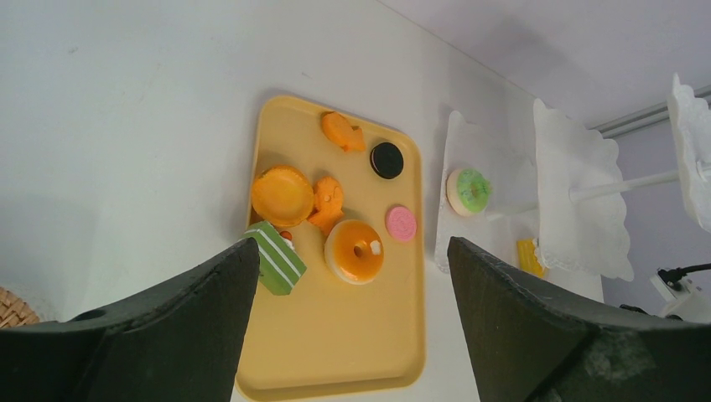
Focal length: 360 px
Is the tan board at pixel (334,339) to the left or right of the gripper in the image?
Left.
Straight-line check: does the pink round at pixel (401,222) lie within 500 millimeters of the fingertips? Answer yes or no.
Yes.
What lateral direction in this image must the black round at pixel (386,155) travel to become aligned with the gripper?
Left.
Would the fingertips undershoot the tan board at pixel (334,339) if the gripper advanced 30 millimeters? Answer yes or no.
Yes.
